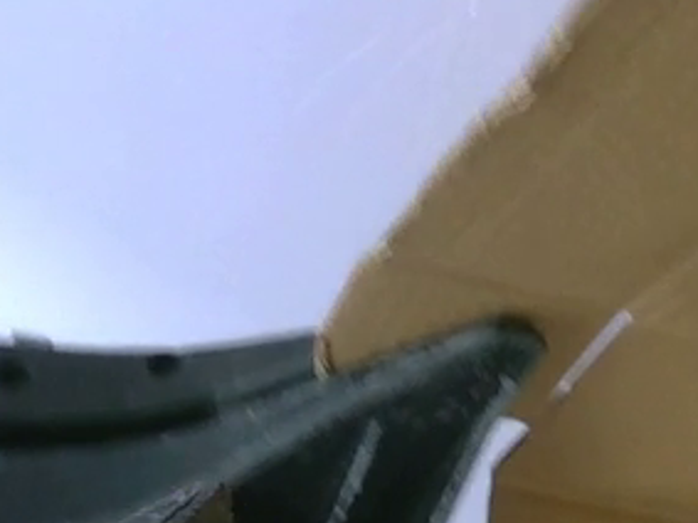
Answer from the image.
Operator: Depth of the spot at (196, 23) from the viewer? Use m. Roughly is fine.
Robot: 0.63m
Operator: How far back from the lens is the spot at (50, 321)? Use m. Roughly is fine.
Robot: 0.66m
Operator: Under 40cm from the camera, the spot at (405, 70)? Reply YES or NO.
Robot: NO
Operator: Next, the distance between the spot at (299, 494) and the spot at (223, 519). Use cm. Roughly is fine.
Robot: 6cm
